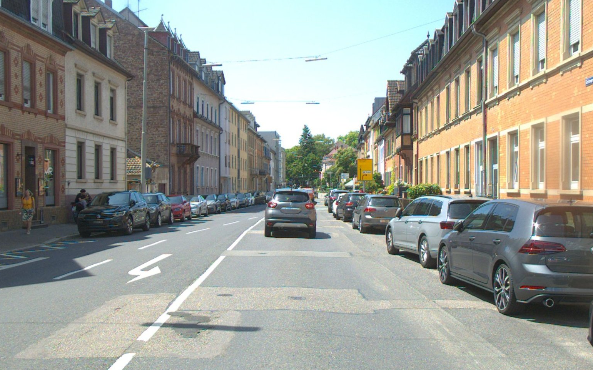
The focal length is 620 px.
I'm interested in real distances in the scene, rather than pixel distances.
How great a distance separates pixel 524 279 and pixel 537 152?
40.1 feet

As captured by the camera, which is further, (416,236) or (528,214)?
(416,236)

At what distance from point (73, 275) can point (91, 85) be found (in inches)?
899

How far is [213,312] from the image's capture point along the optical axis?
7.63 metres

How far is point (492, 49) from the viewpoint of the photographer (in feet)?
78.3

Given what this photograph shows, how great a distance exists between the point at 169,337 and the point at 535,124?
15.8m

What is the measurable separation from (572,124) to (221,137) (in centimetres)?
5683

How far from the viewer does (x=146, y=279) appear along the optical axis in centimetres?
1054

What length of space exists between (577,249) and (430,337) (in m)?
2.26

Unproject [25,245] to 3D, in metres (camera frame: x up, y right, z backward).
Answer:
(-1.83, -8.56, -19.63)

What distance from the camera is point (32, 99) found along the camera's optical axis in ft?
85.1

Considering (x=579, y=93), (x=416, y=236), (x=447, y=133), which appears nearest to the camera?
(x=416, y=236)

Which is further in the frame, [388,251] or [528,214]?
[388,251]

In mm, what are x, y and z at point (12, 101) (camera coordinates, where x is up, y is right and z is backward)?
(3077, -10931, -23970)

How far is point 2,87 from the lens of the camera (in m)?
23.6

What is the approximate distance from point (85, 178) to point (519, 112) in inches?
835

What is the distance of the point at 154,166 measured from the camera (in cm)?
4438

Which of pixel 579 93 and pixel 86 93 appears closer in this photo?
pixel 579 93

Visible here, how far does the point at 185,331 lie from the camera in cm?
661

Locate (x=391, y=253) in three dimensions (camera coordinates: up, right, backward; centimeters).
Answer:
(-160, 235, -1529)

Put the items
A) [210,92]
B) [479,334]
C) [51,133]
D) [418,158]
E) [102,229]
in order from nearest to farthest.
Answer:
[479,334], [102,229], [51,133], [418,158], [210,92]

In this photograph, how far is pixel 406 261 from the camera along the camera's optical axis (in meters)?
13.4

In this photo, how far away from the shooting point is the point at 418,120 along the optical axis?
43.8 m
